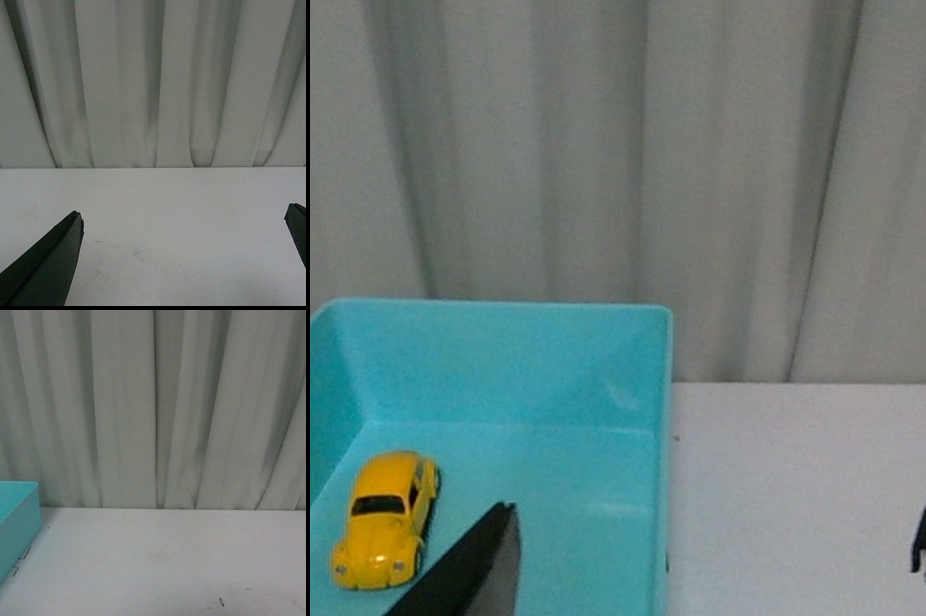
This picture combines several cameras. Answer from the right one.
According to the camera on the gripper, do we move up or down to point at the beetle at (388, 521)? Use a full sentence. -> To aim directly at the beetle at (388, 521), the end effector must shift, in its own camera frame, down.
how far till the fingertips are even with the beetle at (388, 521)
Use a full sentence. -> The remaining forward travel before the fingers are even with the beetle at (388, 521) is 0.225 m.
Forward gap along the gripper's pointing direction between gripper tips and the teal tray at (611, 341)? Use a full sentence. -> Ignoring sideways offset, the teal tray at (611, 341) is ahead of the fingertips along the gripper's axis by 0.356 m.
how far sideways is the beetle at (388, 521) from the tool tip
Use a full sentence. -> The TCP must translate sideways to align with the beetle at (388, 521), by 0.152 m left.
